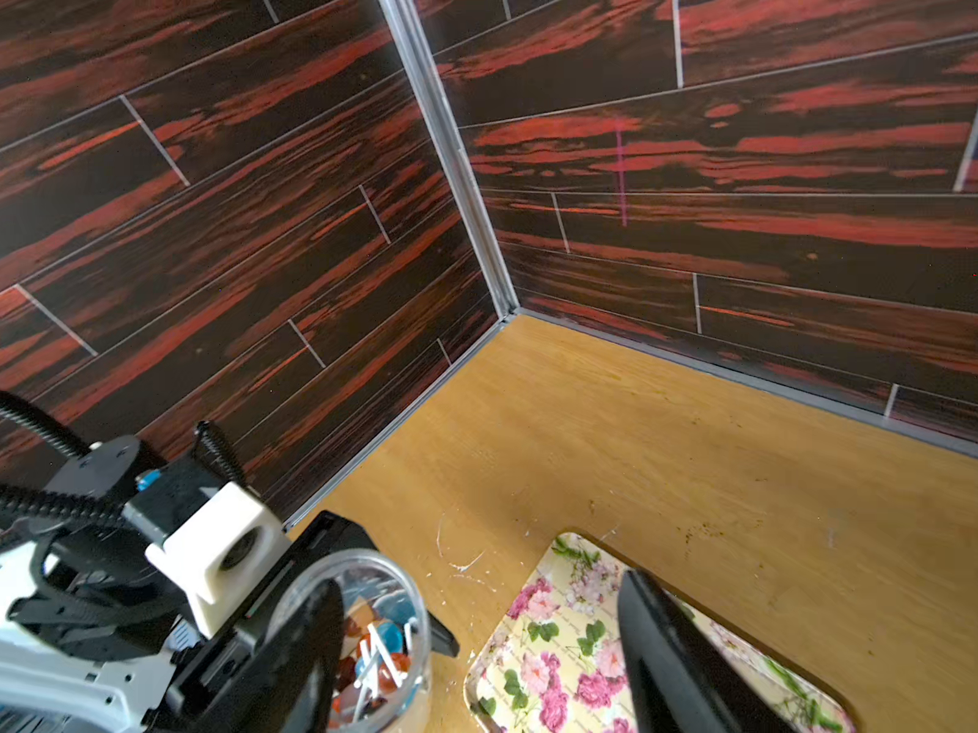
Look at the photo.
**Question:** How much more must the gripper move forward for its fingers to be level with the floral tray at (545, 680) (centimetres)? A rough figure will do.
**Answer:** 18 centimetres

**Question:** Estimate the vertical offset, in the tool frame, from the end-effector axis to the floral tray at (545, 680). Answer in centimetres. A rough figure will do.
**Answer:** Down by 38 centimetres

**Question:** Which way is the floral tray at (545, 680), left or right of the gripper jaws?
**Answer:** Right

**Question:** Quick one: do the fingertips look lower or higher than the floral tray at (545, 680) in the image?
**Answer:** Higher

